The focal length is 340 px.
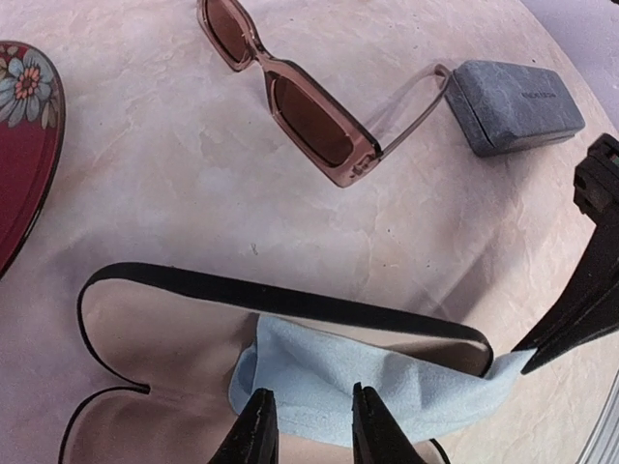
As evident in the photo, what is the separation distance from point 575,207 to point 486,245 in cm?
14.8

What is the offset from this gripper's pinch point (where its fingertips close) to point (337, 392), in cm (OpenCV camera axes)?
(0.8, 0.7, 2.0)

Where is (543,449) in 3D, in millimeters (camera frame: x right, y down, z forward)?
(169, 158, 171)

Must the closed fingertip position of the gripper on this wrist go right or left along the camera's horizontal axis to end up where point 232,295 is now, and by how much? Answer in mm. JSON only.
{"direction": "left", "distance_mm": 25}

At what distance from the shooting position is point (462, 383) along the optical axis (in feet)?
0.36

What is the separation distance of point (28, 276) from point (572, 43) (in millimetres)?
696

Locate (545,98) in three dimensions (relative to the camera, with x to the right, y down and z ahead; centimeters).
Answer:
(19.4, -11.1, 22.0)

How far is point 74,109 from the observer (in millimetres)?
141

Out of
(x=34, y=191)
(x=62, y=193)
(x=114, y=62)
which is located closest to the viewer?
(x=34, y=191)

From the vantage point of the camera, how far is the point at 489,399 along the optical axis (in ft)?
0.38

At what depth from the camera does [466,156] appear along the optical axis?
8.36 inches

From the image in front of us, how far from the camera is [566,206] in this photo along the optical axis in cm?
24.3

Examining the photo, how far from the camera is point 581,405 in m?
0.19

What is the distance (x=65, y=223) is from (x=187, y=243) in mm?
60

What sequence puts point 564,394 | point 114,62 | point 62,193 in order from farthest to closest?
point 564,394
point 114,62
point 62,193

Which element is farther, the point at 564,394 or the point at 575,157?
the point at 575,157

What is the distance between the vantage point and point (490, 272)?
0.19m

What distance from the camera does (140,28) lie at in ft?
0.54

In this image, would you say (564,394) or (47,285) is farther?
(564,394)

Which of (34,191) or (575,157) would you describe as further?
(575,157)

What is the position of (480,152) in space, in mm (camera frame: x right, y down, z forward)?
(117, -55, 212)

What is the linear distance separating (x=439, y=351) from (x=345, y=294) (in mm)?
57

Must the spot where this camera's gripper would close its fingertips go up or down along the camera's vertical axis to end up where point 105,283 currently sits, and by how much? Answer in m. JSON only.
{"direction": "up", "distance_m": 0.035}

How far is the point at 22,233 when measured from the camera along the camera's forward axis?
0.10 meters

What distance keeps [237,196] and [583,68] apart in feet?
1.96

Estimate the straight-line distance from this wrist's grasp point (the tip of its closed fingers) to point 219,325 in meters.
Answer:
0.04

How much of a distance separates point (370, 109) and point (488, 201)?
0.10 metres
